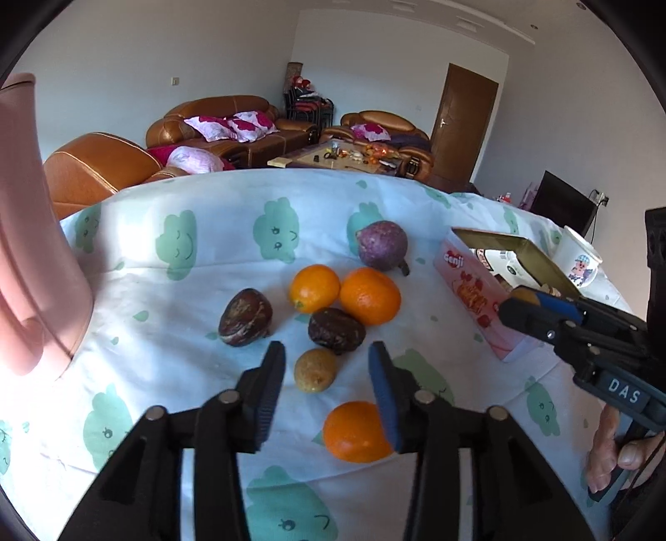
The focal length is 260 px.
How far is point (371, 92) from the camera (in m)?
3.231
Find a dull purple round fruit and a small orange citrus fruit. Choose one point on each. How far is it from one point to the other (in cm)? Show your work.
Dull purple round fruit: at (382, 241), depth ≈ 22.1 cm
Small orange citrus fruit: at (352, 433), depth ≈ 10.3 cm
Gap across the image ≈ 11.4 cm
Depth gap = 22.1 - 10.3 = 11.8 cm
Distance = √(gap across the image² + depth gap²) = √(11.4² + 11.8²) = 16.4 cm
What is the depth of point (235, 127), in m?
2.001
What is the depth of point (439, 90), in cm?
291.4
